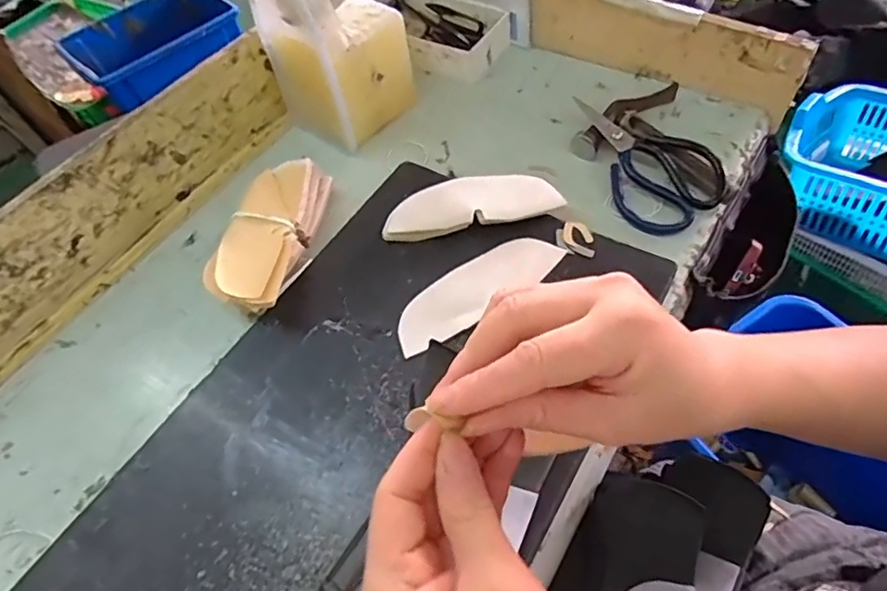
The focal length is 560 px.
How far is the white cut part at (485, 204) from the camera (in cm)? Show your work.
Edge pixels: (381, 231), (561, 195)
Real span ≈ 17.4 cm
Span in the image = √((561 - 381)² + (231 - 195)²) = 184 px
Depth = focal length · real span / span in the image = 560 · 17.4 / 184 = 53.0 cm
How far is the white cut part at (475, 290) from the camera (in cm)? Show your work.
Edge pixels: (403, 356), (567, 250)
Real span ≈ 17.0 cm
Span in the image = √((567 - 403)² + (356 - 250)²) = 195 px
Depth = focal length · real span / span in the image = 560 · 17.0 / 195 = 48.8 cm
